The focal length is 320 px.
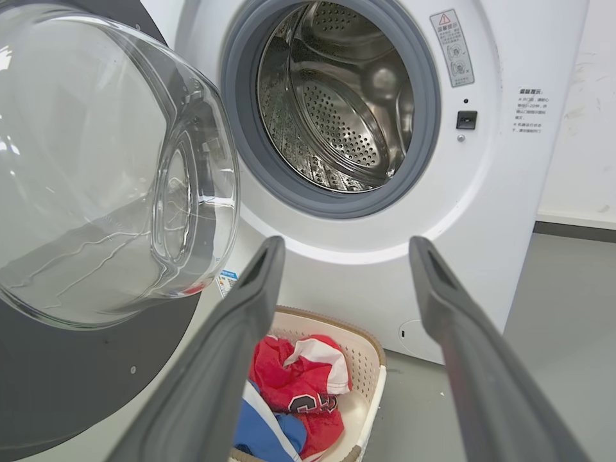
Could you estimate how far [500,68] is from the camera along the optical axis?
0.316m

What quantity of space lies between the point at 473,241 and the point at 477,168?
0.104m

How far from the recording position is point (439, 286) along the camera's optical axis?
0.082m

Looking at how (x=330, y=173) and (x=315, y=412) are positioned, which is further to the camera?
(x=330, y=173)

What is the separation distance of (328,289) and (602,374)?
558mm

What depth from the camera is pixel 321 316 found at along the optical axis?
1.846 feet

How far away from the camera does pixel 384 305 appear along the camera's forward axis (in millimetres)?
566

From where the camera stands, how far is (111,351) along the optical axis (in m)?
0.330

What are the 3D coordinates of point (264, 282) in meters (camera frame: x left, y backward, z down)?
(0.012, -0.092, 0.014)

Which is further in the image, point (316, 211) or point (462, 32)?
point (316, 211)

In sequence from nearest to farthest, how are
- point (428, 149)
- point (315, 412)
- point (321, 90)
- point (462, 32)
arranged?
point (462, 32) < point (428, 149) < point (315, 412) < point (321, 90)

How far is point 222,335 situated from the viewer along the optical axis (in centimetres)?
7.5

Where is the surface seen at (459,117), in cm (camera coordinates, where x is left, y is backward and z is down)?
(-18.6, -36.7, -14.1)

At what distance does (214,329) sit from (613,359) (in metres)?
0.827

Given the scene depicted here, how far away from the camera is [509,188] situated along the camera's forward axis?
14.31 inches

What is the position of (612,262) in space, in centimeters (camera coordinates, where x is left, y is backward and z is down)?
(-84.0, -76.8, 8.7)

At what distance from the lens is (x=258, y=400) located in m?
0.478

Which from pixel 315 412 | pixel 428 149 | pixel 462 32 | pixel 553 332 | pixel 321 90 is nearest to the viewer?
pixel 462 32

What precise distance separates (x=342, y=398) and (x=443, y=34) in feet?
1.893

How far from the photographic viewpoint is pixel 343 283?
58.0 centimetres

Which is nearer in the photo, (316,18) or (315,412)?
(315,412)

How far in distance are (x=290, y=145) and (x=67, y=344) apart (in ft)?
2.116

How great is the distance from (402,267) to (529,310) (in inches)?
17.32
